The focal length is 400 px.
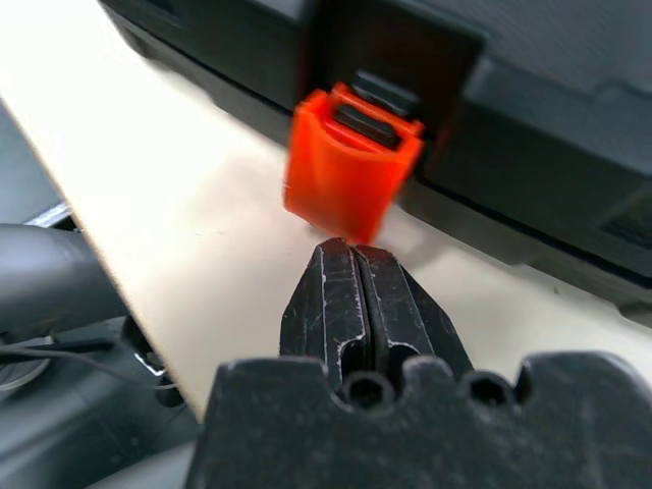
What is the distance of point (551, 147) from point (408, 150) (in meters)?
0.026

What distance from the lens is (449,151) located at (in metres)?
0.083

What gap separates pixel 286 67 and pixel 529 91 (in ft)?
0.170

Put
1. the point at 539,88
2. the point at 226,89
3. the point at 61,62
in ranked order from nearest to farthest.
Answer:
the point at 539,88, the point at 226,89, the point at 61,62

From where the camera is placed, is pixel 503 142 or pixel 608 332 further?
pixel 608 332

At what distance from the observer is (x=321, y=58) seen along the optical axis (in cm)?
8.9

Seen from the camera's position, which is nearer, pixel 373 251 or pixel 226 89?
pixel 373 251

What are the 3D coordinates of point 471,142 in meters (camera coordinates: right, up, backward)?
(0.030, 0.020, -0.079)

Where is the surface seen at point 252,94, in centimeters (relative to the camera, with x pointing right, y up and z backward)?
(-1.9, 4.2, -11.3)

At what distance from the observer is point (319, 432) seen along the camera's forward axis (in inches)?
1.84

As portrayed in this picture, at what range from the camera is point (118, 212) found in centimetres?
12.7

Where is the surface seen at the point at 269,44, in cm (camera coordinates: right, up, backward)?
(-1.2, 4.5, -9.1)

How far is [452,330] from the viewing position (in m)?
0.066

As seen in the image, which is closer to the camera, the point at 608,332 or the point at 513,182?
the point at 513,182

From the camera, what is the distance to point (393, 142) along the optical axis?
0.275 ft

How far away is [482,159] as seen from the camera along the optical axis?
81 millimetres

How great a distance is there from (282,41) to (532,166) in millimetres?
58

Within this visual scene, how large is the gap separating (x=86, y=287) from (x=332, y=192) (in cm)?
30.6

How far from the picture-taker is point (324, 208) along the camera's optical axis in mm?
96

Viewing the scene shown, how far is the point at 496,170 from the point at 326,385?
2.19 inches

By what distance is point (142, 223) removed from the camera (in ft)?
0.409

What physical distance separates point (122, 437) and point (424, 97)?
2.708ft

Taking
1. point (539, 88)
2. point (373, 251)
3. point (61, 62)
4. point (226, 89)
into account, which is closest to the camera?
point (539, 88)
